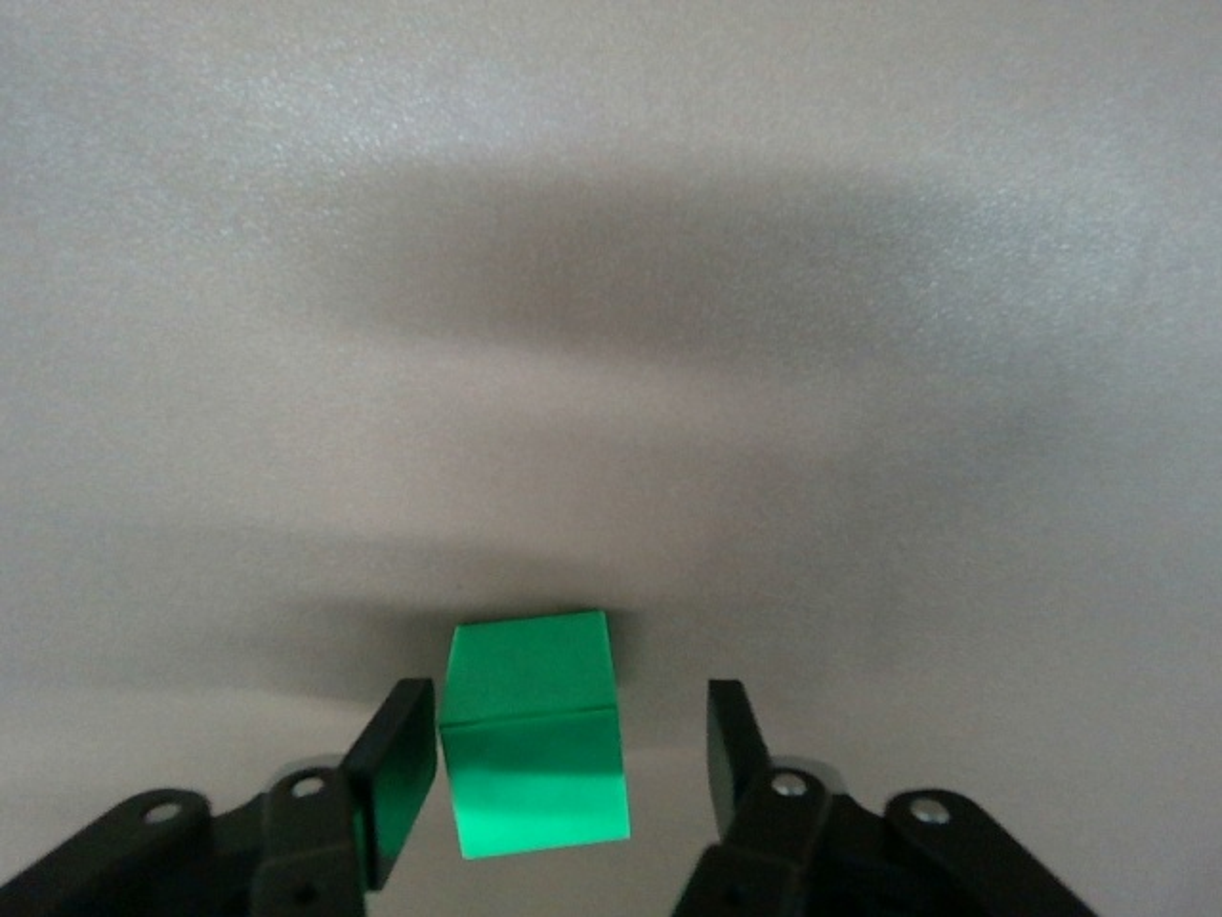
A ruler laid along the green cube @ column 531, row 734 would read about 4.6 centimetres.
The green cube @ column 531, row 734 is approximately 3.2 centimetres in width.
